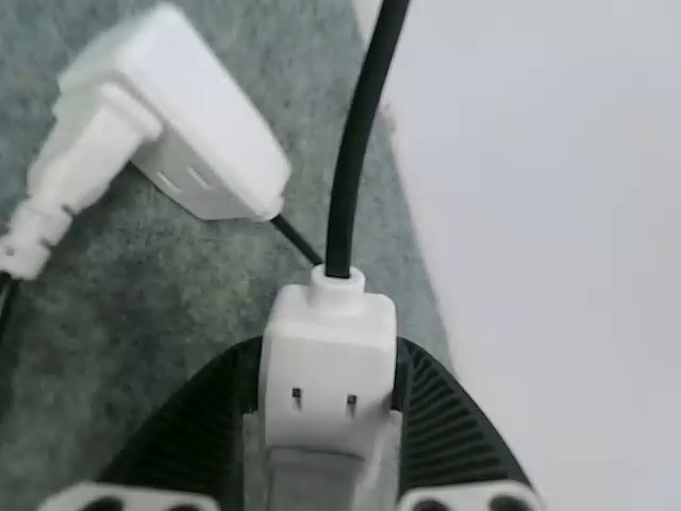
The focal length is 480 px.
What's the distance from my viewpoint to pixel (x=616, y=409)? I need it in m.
Pixel (x=616, y=409) sits about 0.282m away.
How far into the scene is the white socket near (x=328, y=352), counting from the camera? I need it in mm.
Depth: 109mm.
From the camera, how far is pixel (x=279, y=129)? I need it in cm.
Somewhere near 17.2cm.
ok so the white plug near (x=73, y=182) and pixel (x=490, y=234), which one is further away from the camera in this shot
Pixel (x=490, y=234) is deeper.
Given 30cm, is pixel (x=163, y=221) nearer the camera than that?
yes
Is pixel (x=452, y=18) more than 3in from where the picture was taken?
yes
